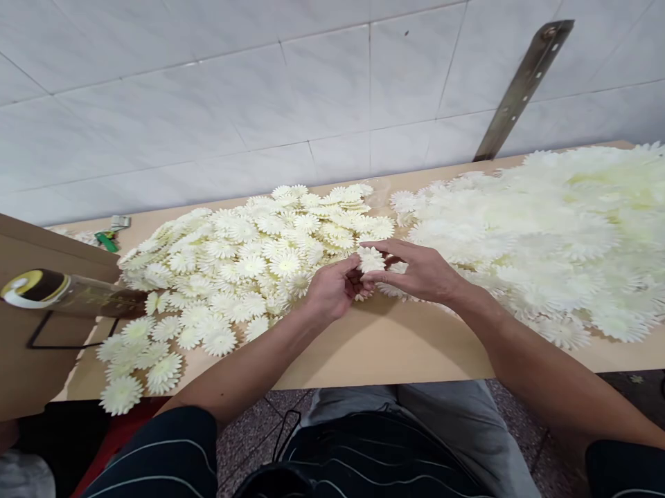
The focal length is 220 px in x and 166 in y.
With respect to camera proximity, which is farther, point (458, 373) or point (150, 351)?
point (150, 351)

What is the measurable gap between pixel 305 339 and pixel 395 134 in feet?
2.01

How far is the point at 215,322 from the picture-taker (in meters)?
0.38

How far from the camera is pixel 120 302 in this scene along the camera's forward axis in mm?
382

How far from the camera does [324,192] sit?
0.59 metres

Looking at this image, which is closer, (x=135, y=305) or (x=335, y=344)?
(x=335, y=344)

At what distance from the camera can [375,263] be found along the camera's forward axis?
307 millimetres

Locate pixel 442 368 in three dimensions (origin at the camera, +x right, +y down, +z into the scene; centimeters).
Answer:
(15.5, 22.3, 30.7)

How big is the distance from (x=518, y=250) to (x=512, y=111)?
17.50 inches

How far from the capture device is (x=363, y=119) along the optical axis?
48.9 cm

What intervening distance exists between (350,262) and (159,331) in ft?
1.31

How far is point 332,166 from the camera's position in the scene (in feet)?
1.97

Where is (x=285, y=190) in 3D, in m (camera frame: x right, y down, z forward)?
(-0.129, -0.210, 0.586)

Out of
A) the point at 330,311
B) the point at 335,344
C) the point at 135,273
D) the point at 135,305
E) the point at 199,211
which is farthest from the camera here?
the point at 199,211

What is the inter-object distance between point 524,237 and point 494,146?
1.421 ft

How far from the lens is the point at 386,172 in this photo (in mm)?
636

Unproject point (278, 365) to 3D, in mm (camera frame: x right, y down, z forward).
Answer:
(-71, 203, 278)

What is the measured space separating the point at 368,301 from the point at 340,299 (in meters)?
0.10

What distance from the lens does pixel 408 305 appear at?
37.0cm

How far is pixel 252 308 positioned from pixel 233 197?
49.9cm

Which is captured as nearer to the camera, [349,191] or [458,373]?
[458,373]

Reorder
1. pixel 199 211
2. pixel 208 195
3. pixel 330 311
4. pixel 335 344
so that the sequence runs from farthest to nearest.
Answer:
pixel 208 195
pixel 199 211
pixel 335 344
pixel 330 311

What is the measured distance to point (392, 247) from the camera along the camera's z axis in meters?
0.29
